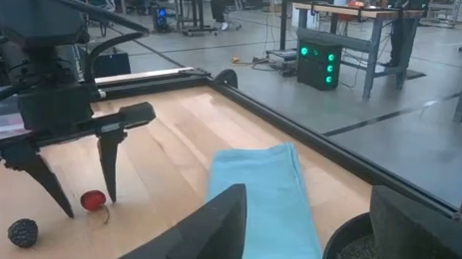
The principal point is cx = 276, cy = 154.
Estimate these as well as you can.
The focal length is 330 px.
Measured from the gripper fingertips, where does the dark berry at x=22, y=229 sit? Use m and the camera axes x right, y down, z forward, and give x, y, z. (-0.245, 0.052, 0.188)
